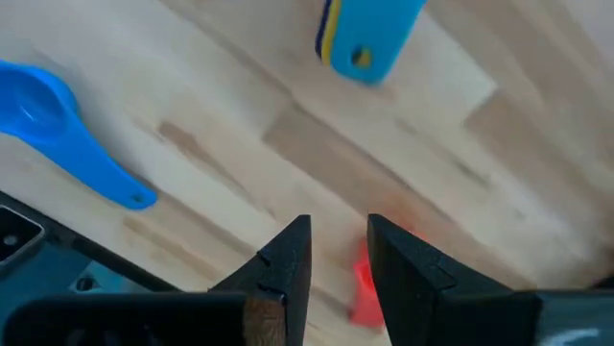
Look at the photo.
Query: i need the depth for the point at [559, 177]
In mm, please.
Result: 228
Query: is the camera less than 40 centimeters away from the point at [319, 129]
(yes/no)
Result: yes
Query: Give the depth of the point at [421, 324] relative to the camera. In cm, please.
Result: 6.5
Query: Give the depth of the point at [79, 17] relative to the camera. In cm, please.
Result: 19.8
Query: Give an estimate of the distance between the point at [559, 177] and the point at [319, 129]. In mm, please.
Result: 181
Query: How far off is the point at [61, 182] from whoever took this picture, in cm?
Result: 25.8
